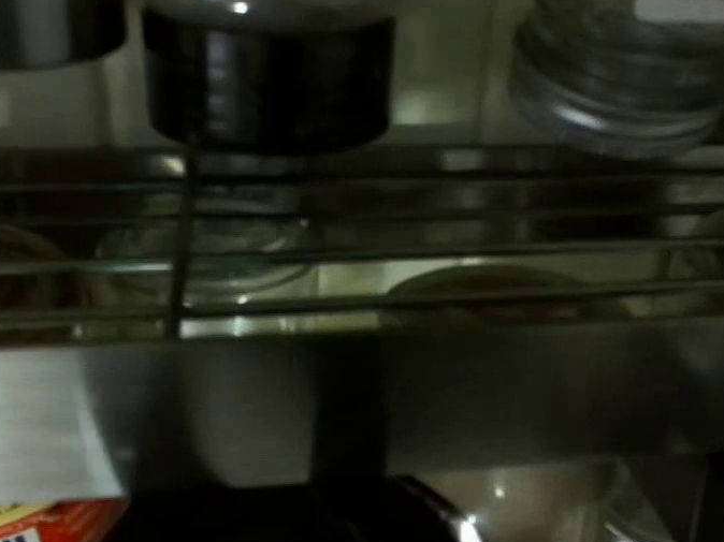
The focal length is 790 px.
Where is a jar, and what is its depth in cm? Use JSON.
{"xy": [271, 10], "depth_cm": 11.6}
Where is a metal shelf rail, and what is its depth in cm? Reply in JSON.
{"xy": [89, 393], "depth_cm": 10.0}
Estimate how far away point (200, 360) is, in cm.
10.0
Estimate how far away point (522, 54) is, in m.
0.151
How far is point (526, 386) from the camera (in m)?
0.110
